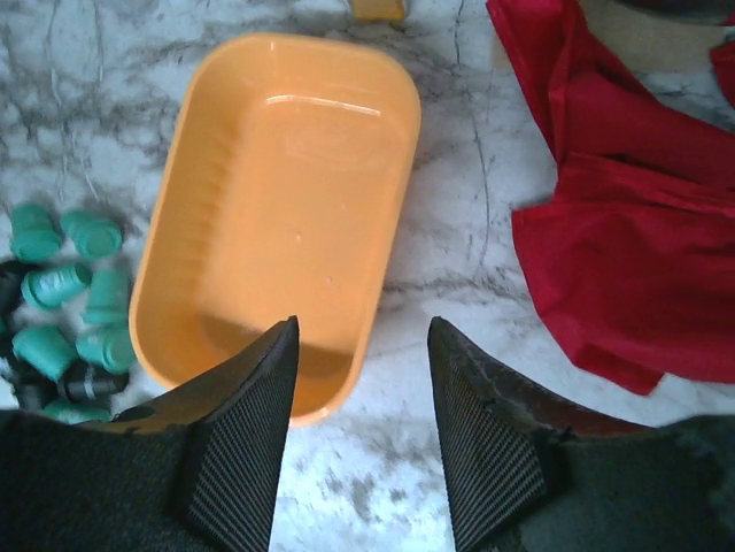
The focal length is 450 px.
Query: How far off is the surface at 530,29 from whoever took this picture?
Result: ~0.316 m
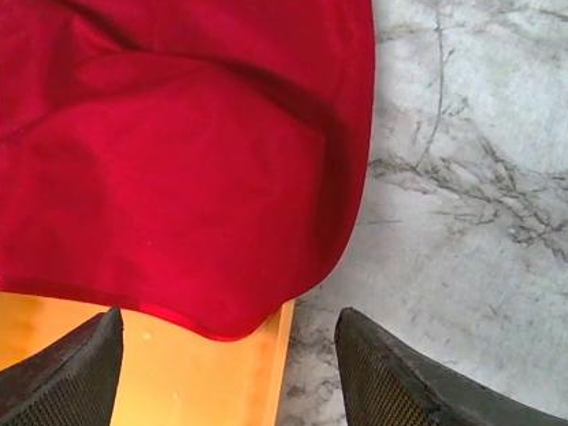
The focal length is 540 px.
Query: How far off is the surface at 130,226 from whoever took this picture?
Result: ~0.297 m
